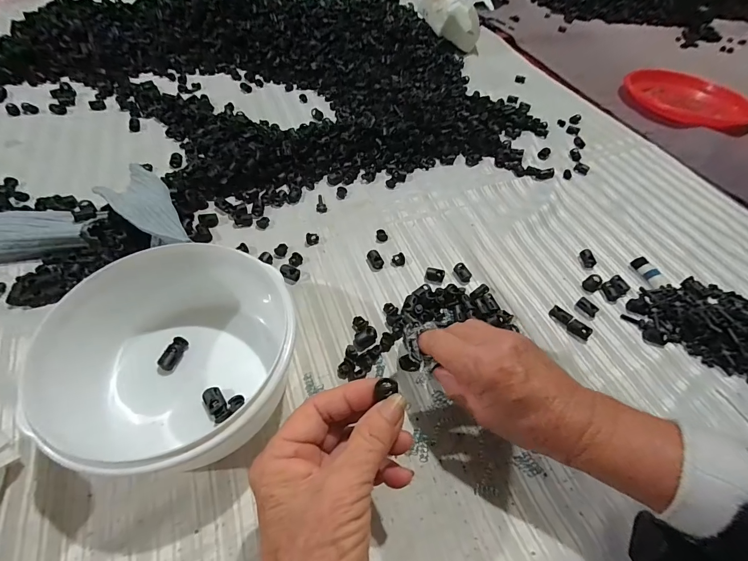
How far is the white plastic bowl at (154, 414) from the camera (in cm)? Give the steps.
Opposite edges: (24, 359), (290, 359)
True size ≈ 19.3 cm
Size in pixels = 290 - 24 = 266 px
Focal length ≈ 350 px
Depth = focal length × true size / size in pixels = 350 × 19.3 / 266 = 25.4 cm
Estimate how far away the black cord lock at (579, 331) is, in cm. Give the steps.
Opposite edges: (568, 323), (590, 336)
True size ≈ 2.5 cm
Size in pixels = √((590 - 568)² + (336 - 323)²) = 26 px
Depth = focal length × true size / size in pixels = 350 × 2.5 / 26 = 33.7 cm
